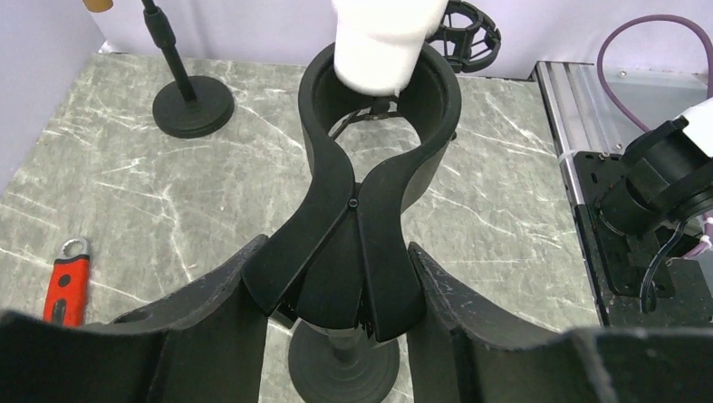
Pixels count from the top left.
Who's farther from the camera here, point x=138, y=98 or point x=438, y=320? -> point x=138, y=98
What's the front-to-back distance from point x=147, y=358 to point x=448, y=246, relative to the camera? Measure in m. A rough figure will do. -> ~0.41 meters
I need to know which of point x=362, y=279 and point x=168, y=38 is farther from the camera. -> point x=168, y=38
what is distance of point x=76, y=9 to the camera
Measure in m. A rough figure will do. -> ~0.58 meters
Give an estimate of the distance between point x=168, y=38 and point x=138, y=98. Measure in m. A rough figure will do. -> ~0.15 meters
How much distance lies between point x=362, y=279 and point x=147, y=358, point to point? Measure in m. A rough figure will do. -> ~0.06 meters
Distance, point x=438, y=320 to point x=448, y=246? Measure in m. A rough figure will do. -> ~0.39 meters
